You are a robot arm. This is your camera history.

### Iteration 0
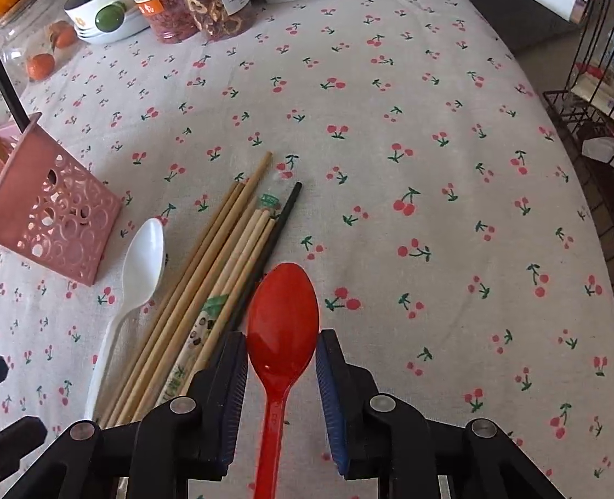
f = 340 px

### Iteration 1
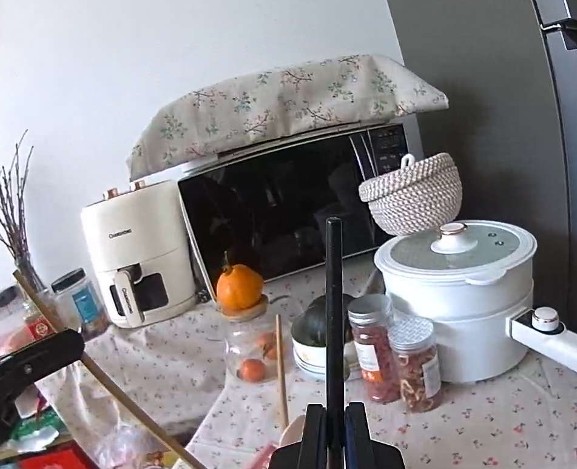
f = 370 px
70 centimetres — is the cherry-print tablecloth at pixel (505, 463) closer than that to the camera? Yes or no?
yes
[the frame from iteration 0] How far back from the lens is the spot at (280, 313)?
11.8 centimetres
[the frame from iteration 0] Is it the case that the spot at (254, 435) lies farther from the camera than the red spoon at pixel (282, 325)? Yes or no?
yes
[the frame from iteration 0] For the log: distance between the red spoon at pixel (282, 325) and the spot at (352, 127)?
14.4 centimetres
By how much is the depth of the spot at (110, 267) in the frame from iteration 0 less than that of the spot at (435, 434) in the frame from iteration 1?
18.5 centimetres
